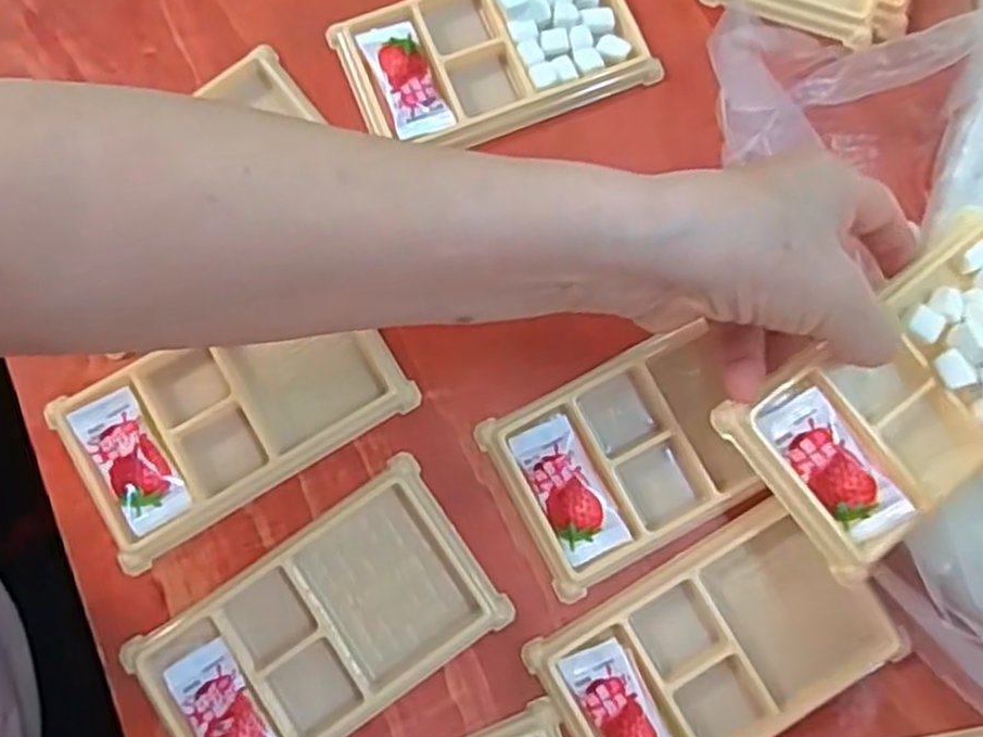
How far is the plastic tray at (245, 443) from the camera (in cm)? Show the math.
Endpoints: (88, 493), (386, 340)
Real span ≈ 14.1 cm
Apparent span = sqrt((386 - 88)^2 + (493 - 340)^2) = 335 px
Focal length ≈ 860 px
Depth = focal length * real span / apparent span = 860 * 14.1 / 335 = 36.2 cm
